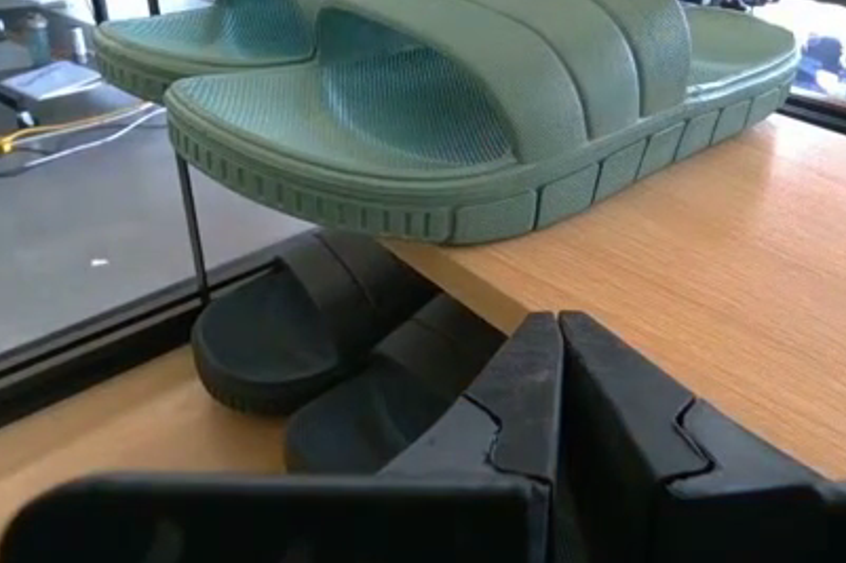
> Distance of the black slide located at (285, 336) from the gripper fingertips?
24.0 centimeters
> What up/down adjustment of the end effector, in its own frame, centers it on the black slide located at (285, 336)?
down 10.2 centimeters
